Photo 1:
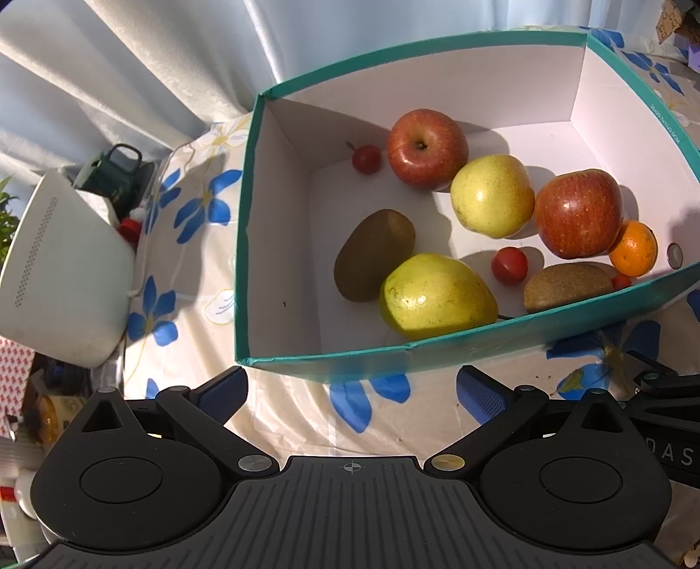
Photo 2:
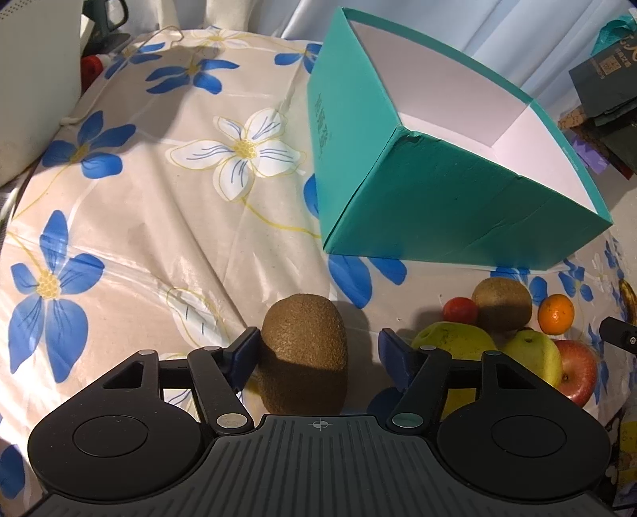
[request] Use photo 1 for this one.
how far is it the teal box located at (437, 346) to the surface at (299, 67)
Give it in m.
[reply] Around 0.382 m
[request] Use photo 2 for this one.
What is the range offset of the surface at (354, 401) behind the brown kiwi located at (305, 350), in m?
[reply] Around 0.030 m
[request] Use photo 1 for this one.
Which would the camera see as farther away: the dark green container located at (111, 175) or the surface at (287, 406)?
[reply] The dark green container located at (111, 175)
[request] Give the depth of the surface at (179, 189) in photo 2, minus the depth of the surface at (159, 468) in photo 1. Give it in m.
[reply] 0.139 m
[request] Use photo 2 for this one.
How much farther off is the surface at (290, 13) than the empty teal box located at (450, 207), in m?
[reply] Around 0.160 m
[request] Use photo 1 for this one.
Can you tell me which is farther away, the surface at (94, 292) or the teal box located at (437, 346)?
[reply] The surface at (94, 292)
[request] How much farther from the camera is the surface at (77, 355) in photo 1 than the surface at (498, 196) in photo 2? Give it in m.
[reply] 0.141 m
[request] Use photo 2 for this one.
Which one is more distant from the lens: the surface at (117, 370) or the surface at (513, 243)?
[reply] The surface at (513, 243)
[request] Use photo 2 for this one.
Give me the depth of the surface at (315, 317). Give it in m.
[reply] Around 0.141 m
